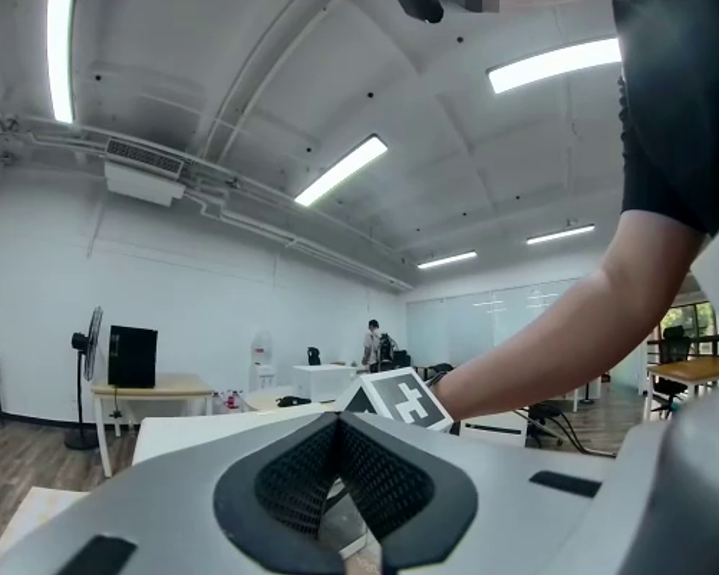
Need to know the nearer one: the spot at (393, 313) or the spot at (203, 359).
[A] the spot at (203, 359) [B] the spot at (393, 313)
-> A
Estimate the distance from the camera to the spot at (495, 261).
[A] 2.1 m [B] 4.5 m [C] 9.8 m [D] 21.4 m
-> B
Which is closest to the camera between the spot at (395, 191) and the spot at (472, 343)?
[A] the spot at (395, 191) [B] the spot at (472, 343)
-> A
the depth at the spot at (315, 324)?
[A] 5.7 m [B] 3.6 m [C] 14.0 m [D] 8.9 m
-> B
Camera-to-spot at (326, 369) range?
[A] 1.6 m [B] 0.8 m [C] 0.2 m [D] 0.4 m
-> A
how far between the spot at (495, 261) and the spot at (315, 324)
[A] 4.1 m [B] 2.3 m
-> A
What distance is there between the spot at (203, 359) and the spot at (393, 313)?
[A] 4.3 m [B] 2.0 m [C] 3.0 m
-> A
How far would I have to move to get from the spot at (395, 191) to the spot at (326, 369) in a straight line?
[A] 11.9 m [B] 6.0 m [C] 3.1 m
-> C
